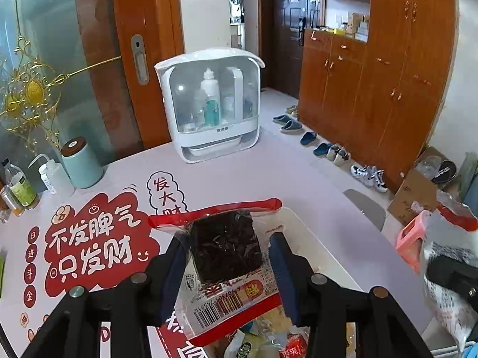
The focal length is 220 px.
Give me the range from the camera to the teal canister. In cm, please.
52.2 cm
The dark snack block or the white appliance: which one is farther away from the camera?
the white appliance
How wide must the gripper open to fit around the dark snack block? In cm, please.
3.6 cm
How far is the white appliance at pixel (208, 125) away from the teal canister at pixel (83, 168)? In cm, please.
38.0 cm
